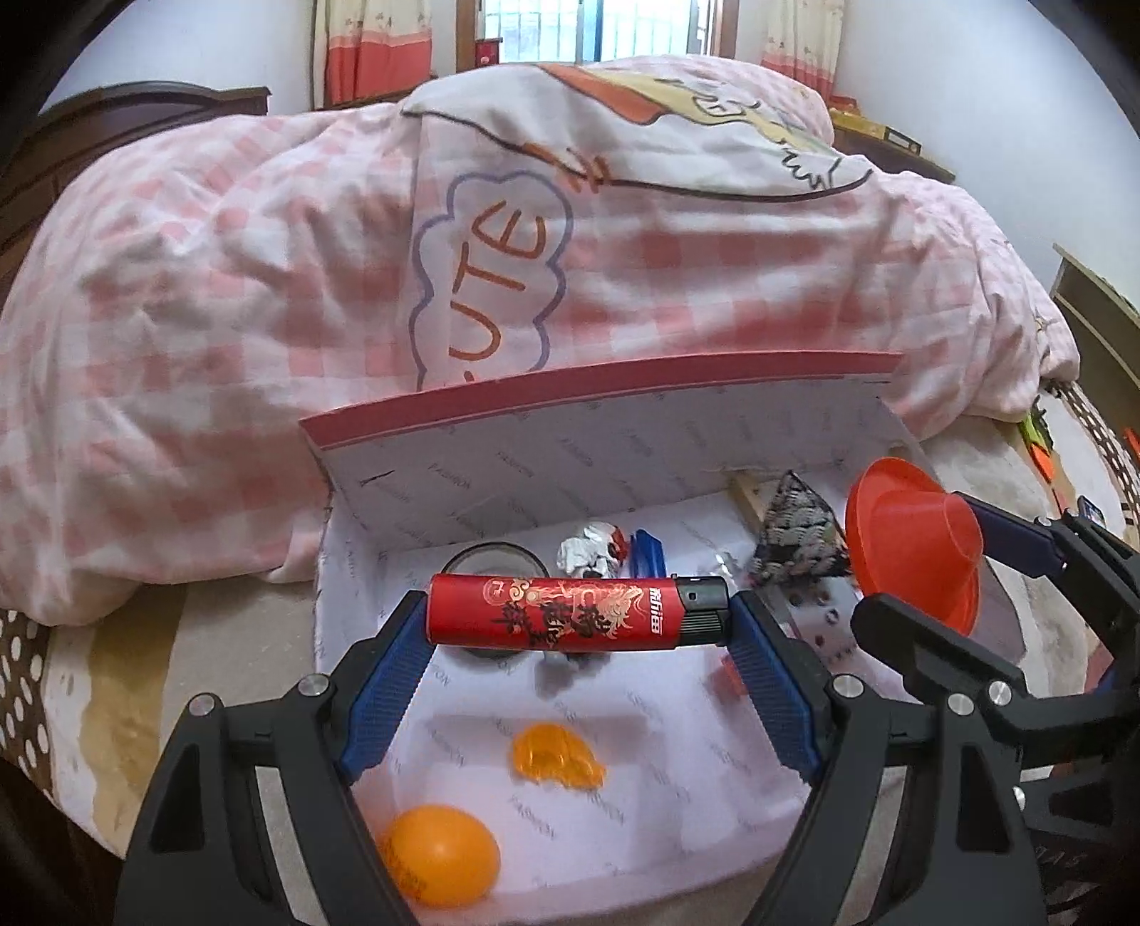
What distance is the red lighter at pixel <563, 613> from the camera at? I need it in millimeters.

Approximately 105 millimeters.

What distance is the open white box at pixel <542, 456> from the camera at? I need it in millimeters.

Approximately 175 millimeters.

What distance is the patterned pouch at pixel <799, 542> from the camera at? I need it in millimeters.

Approximately 161 millimeters.

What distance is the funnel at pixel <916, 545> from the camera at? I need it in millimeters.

Approximately 97 millimeters.

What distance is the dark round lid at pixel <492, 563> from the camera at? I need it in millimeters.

Approximately 180 millimeters.

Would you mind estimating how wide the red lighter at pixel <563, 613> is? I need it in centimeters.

My estimate is 1.9 centimeters.

